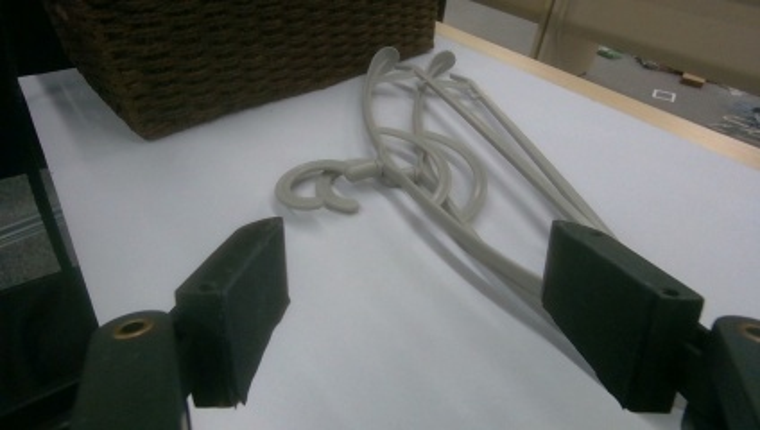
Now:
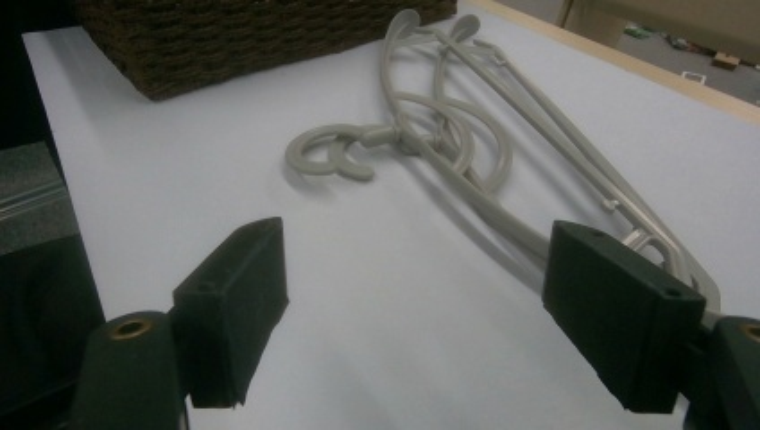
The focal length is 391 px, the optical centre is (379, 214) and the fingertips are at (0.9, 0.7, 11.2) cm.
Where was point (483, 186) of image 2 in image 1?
[460, 216]
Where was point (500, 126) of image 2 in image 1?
[476, 158]
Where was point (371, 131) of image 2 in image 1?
[355, 166]
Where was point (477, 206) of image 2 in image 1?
[455, 235]
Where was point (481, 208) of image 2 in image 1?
[459, 237]
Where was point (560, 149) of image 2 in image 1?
[530, 179]
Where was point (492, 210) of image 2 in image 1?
[469, 239]
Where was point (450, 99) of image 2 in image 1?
[429, 132]
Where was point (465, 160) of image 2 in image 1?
[443, 191]
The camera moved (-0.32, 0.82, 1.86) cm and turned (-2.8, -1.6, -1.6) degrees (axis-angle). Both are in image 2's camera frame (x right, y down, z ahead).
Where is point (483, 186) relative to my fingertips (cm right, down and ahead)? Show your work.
In image 1: (460, 216)
Lens distortion: small
Without the rotation = (460, 216) rotated by (2.8, 1.6, 1.6) degrees = (472, 199)
Disparity in y = 199 - 186 = 13 px
Pixels from centre = 199 - 214 = -15 px
Depth = (focal length * move down - pixels from centre * move ahead) / disparity = (391 * 0.82 - (-15) * 1.86) / 13 = (320.62 - (-27.9)) / 13 = 348.52 / 13 = 26.8 cm
Right of the camera = (x - centre x) * depth / focal length = (483 - 379) * 26.8 / 391 = 7.1 cm
Down from the camera = (y - centre y) * depth / focal length = (186 - 214) * 26.8 / 391 = -1.9 cm
Offset = (right, down, depth) - fingertips = (7.1, -1.9, 26.8) - (0.9, 0.7, 11.2) = (6.2, -2.6, 15.6) cm
Is that point where the fingertips would close? no
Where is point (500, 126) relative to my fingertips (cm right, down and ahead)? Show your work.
In image 1: (476, 158)
Lens distortion: small
Without the rotation = (476, 158) rotated by (2.8, 1.6, 1.6) degrees = (490, 141)
Disparity in y = 141 - 126 = 15 px
Pixels from centre = 141 - 214 = -73 px
Depth = (focal length * move down - pixels from centre * move ahead) / disparity = (391 * 0.82 - (-73) * 1.86) / 15 = (320.62 - (-135.78)) / 15 = 456.4 / 15 = 30.4 cm
Right of the camera = (x - centre x) * depth / focal length = (500 - 379) * 30.4 / 391 = 9.4 cm
Down from the camera = (y - centre y) * depth / focal length = (126 - 214) * 30.4 / 391 = -6.8 cm
Offset = (right, down, depth) - fingertips = (9.4, -6.8, 30.4) - (0.9, 0.7, 11.2) = (8.5, -7.5, 19.2) cm
Is that point where the fingertips would close? no
